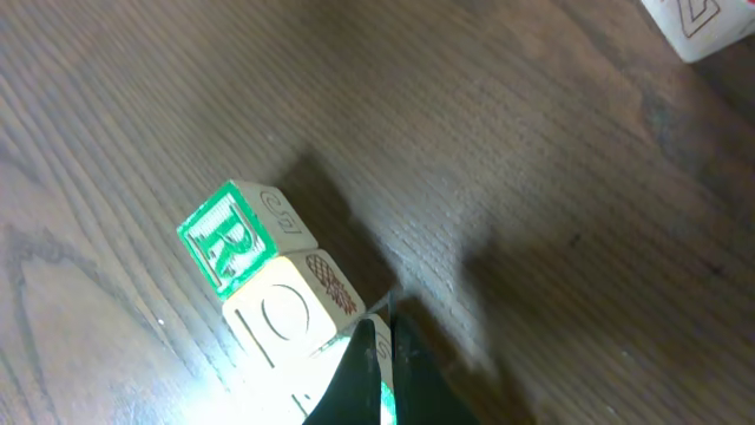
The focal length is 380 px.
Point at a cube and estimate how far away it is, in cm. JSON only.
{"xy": [244, 229], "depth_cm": 12.1}
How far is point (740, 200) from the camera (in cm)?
11.1
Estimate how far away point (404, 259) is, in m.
0.14
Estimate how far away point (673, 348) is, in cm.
11.4
